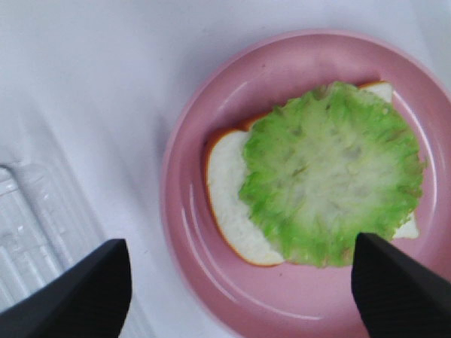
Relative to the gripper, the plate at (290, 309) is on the right.
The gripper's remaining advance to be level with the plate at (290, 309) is 10.6 cm.
